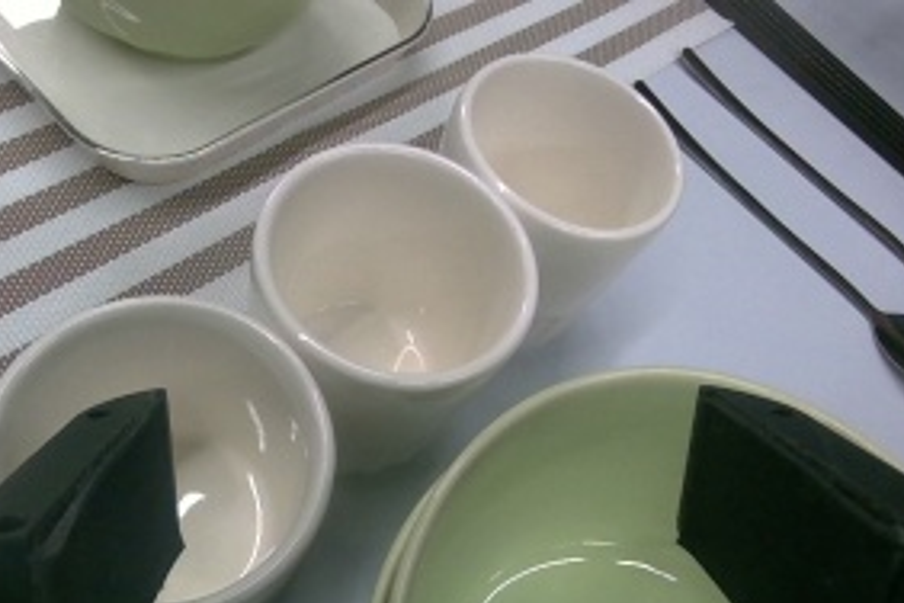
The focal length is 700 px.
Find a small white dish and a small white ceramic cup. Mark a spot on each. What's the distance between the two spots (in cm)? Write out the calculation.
Small white dish: at (155, 113), depth ≈ 23.6 cm
Small white ceramic cup: at (562, 139), depth ≈ 21.1 cm
Offset in the image plane ≈ 13.2 cm
Depth offset = 23.6 − 21.1 = 2.5 cm
Distance = √(offset in the image plane² + depth offset²) = √(13.2² + 2.5²) = 13.4 cm
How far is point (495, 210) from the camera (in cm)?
16.3
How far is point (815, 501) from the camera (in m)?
0.07
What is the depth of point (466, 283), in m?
0.18
